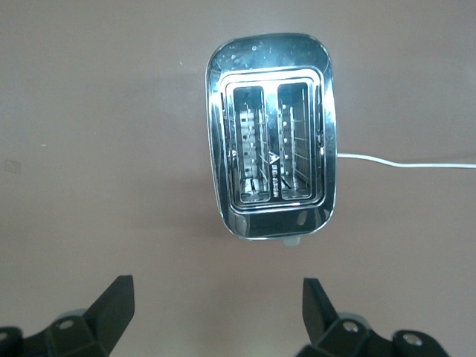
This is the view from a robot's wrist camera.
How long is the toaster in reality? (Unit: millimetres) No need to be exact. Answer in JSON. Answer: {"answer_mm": 247}
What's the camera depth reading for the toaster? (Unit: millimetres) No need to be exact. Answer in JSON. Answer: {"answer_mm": 348}
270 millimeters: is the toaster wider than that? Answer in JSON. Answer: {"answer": false}
